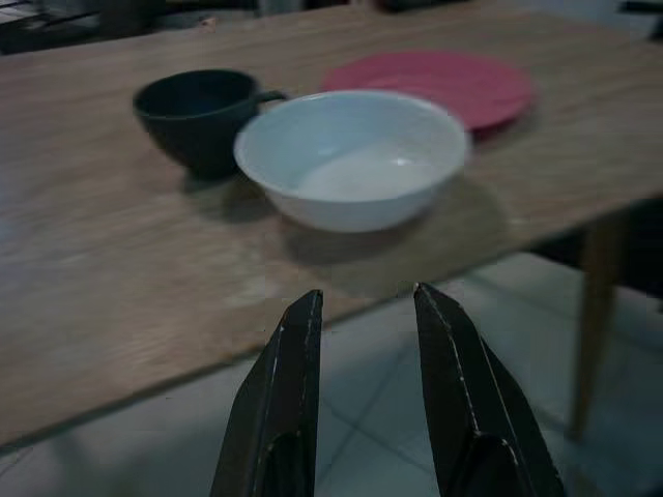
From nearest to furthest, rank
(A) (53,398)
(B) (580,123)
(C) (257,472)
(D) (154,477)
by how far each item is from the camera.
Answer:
(C) (257,472), (A) (53,398), (B) (580,123), (D) (154,477)

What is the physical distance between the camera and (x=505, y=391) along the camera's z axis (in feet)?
0.233

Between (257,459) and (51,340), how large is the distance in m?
0.221

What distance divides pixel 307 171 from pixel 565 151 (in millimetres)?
214

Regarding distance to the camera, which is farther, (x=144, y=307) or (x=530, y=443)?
(x=144, y=307)

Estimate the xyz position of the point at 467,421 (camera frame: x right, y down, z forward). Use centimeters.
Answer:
(2.1, 2.8, 6.7)

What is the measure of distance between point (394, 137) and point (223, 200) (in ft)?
0.445

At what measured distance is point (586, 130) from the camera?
371 millimetres

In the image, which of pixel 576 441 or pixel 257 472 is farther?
pixel 576 441

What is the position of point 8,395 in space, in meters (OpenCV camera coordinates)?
(-0.159, 0.074, 0.204)

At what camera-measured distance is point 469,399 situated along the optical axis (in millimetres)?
69

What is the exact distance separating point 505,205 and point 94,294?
269 mm

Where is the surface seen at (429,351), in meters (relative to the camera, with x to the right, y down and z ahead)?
(0.020, 0.023, 0.090)

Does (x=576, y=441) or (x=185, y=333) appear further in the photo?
(x=576, y=441)

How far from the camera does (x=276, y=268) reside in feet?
0.860

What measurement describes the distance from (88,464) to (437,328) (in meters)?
0.973

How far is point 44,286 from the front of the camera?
25.9 centimetres

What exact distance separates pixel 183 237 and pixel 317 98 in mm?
141

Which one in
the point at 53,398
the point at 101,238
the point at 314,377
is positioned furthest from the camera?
the point at 101,238

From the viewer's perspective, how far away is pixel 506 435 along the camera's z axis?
0.064m

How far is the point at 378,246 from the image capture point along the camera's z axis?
0.273 meters

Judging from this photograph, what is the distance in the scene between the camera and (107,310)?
23.9 cm

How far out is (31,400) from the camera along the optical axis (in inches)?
7.92
